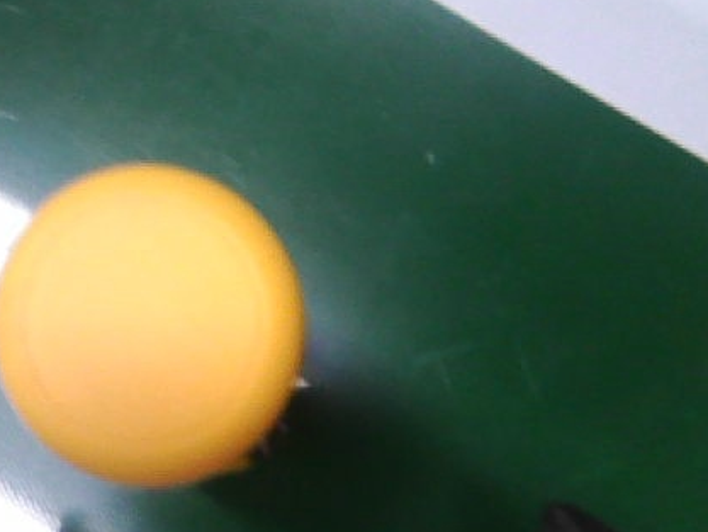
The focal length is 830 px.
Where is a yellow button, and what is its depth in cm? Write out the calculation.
Position in the image: (150, 320)
Opposite edges: (65, 458), (236, 194)
Apparent size = √((236 − 65)² + (458 − 194)²) = 315 px
Physical size ≈ 3.2 cm
Distance = focal length × physical size / apparent size = 830 × 3.2 / 315 = 8.4 cm
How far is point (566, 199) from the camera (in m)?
0.176
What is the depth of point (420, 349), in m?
0.174
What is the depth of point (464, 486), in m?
0.172
